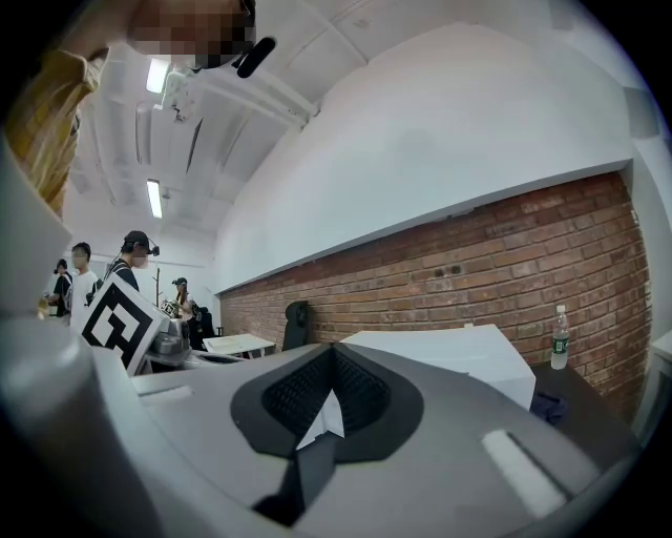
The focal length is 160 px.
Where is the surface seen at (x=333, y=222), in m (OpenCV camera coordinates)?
(-0.012, -0.241, 0.865)

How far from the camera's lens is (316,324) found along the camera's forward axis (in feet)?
3.496

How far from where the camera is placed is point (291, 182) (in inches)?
48.61

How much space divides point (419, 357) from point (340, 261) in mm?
749

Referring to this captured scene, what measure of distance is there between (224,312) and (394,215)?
3822 mm

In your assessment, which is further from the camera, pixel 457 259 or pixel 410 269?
pixel 410 269

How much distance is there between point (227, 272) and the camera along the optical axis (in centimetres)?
239.8

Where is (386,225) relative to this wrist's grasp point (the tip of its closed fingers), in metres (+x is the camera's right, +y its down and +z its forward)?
(0.229, -0.226, 0.549)

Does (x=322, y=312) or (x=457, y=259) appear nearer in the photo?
(x=457, y=259)

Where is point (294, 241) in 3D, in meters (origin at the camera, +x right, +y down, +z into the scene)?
(-0.292, -0.172, 1.098)

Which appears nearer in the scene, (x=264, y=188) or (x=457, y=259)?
(x=457, y=259)

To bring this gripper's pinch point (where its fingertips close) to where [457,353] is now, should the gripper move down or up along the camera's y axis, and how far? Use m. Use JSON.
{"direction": "down", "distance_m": 0.123}

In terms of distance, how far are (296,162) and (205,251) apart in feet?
12.251

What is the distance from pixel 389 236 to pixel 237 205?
109.24 inches

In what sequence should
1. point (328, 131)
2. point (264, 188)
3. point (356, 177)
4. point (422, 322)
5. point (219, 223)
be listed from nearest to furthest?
point (422, 322), point (356, 177), point (328, 131), point (264, 188), point (219, 223)

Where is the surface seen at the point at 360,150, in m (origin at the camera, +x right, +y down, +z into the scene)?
(0.142, -0.651, 0.778)

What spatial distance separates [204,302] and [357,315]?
404.6 centimetres

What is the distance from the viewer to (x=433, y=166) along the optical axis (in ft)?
1.731

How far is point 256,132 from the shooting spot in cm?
148.7

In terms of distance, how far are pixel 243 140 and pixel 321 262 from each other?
196.5 centimetres

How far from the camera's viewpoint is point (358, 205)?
76.2 cm

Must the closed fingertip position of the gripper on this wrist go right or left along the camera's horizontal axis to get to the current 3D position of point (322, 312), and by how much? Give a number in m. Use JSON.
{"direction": "left", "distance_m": 0.079}

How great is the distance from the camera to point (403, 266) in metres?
0.717

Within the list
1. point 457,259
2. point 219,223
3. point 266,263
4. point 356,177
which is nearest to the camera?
point 457,259

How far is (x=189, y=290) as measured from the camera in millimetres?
2921

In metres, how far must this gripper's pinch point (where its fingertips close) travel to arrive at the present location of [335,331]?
0.919

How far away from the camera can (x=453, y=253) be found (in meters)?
0.577
